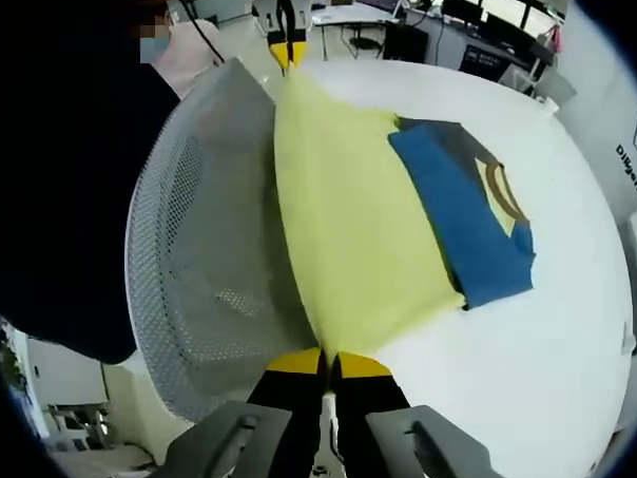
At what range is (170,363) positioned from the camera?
0.307 ft

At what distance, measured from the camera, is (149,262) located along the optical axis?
0.380 feet

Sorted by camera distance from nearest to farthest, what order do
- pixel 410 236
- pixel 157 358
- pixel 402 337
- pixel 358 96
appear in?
pixel 157 358 < pixel 402 337 < pixel 410 236 < pixel 358 96

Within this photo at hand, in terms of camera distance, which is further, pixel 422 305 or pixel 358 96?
pixel 358 96

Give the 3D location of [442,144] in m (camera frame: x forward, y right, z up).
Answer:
(0.321, 0.213, 0.168)

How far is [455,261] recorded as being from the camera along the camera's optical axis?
24.2 cm

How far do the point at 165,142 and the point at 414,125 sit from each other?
1.256 ft

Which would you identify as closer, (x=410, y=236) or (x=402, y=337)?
(x=402, y=337)

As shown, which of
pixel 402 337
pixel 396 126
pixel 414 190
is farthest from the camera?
pixel 396 126

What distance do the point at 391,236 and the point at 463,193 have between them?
0.497 feet

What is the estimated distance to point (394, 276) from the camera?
228 mm

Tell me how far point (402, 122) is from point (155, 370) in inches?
17.86

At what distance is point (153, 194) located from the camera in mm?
136

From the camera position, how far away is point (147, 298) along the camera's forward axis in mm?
103

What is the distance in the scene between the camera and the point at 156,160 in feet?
0.477

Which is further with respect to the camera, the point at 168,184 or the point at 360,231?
the point at 360,231

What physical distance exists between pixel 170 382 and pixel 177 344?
26 millimetres

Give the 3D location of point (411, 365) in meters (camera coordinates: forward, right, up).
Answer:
(0.202, 0.102, -0.139)

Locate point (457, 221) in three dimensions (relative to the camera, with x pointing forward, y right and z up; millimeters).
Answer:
(263, 189, 26)

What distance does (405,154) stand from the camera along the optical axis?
312 mm

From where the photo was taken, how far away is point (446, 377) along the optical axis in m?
0.191

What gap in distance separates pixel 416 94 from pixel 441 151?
0.199 metres

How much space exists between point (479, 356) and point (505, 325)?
0.061m
